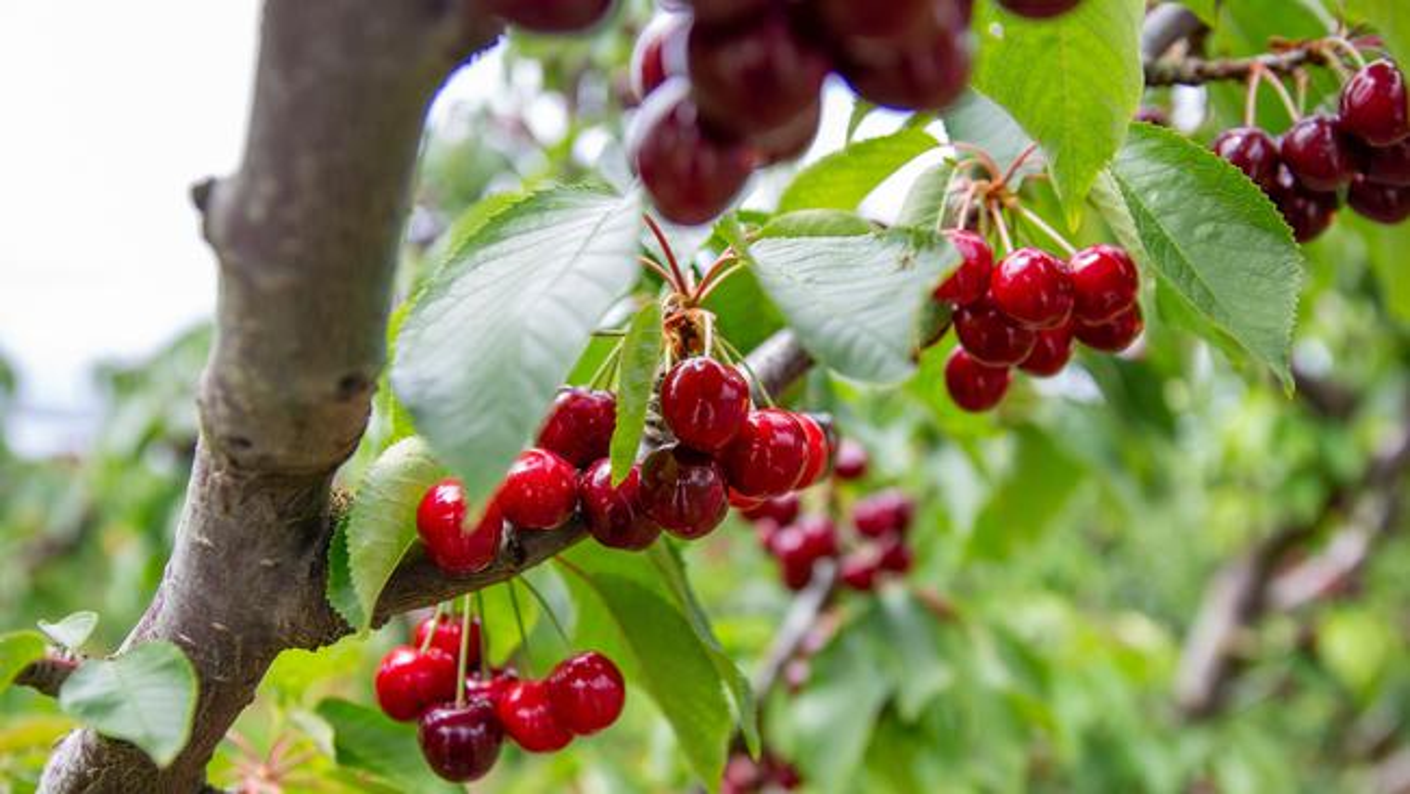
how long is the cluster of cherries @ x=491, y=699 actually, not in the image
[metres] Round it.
0.07 m
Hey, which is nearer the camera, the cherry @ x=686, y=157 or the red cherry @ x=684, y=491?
The cherry
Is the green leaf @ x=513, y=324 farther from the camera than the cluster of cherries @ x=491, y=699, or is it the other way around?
The cluster of cherries
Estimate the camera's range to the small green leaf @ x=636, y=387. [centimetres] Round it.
48 cm
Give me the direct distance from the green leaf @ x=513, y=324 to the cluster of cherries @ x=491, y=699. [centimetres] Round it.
20 cm
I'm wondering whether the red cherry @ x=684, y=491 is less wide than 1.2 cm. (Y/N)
N
